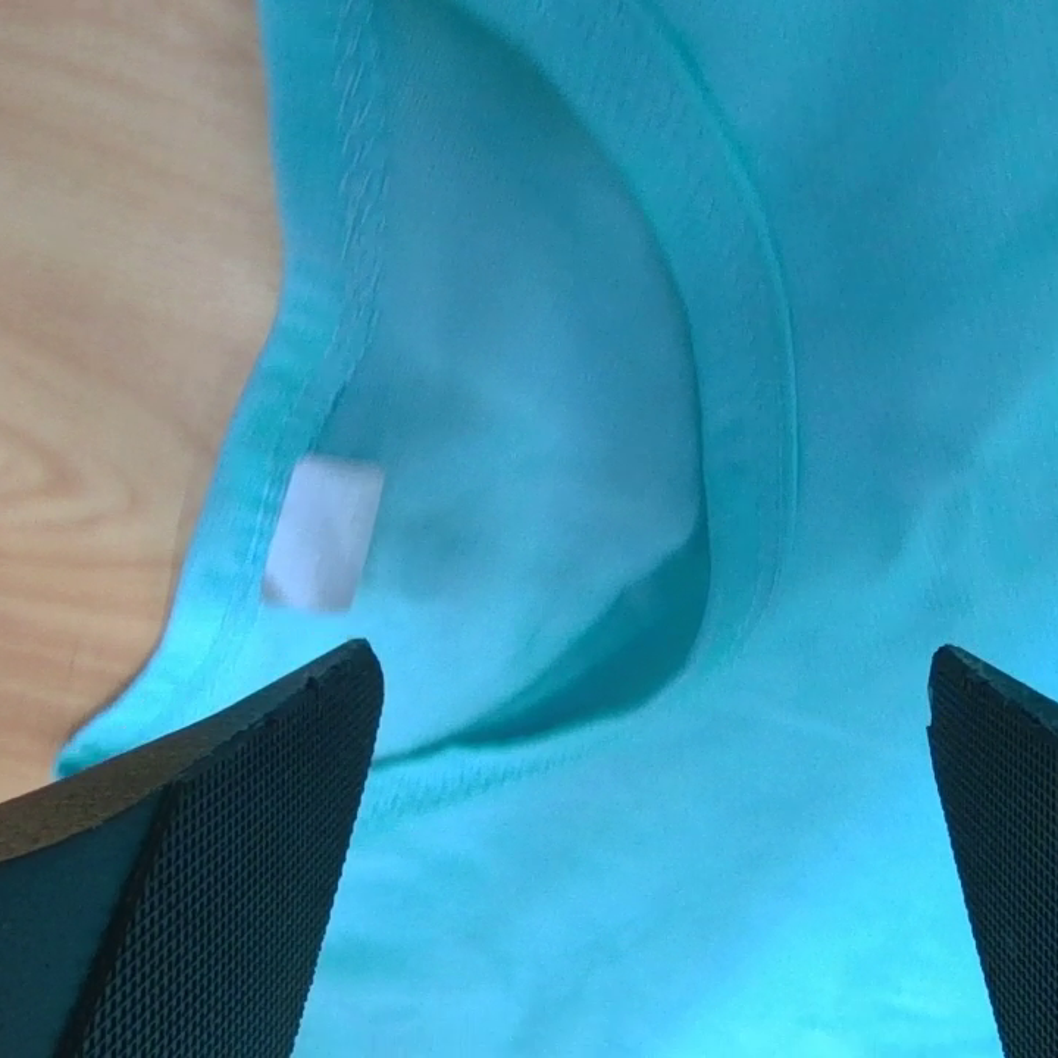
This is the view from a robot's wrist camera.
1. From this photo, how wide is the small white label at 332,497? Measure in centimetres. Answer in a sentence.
The estimated width of the small white label at 332,497 is 1.5 cm.
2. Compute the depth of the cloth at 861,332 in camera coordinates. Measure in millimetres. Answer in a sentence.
In this image, the depth of the cloth at 861,332 is roughly 138 mm.
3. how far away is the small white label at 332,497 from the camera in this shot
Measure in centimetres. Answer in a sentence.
From the viewpoint of this photo, the small white label at 332,497 is 15.2 cm away.
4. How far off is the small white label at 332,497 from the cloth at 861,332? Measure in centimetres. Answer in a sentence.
The distance of the cloth at 861,332 from the small white label at 332,497 is about 8.6 cm.
